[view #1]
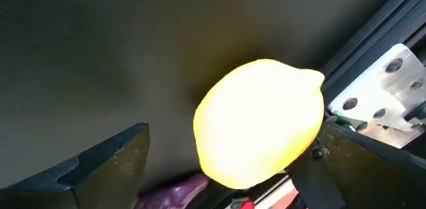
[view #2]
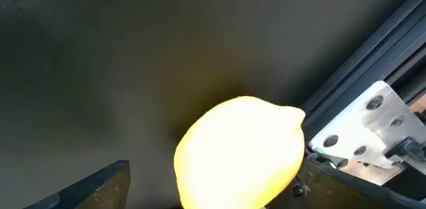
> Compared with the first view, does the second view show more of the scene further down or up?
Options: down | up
up
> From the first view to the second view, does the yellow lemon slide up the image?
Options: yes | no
no
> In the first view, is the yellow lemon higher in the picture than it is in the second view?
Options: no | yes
yes
